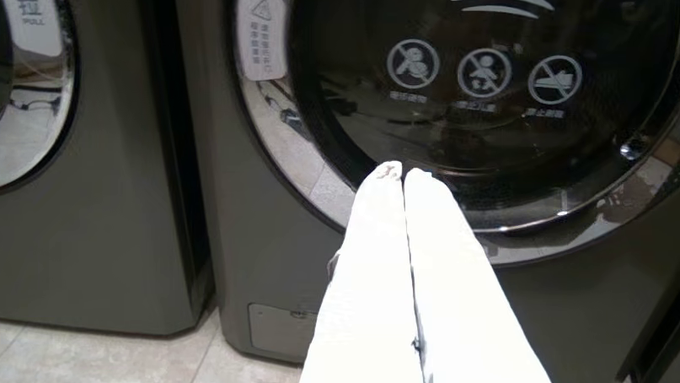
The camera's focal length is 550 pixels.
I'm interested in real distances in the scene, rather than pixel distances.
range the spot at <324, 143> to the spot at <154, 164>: 261 millimetres.
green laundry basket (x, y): Not in the image.
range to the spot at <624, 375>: 852 millimetres.
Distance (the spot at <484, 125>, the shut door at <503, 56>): 81 millimetres.
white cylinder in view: No.
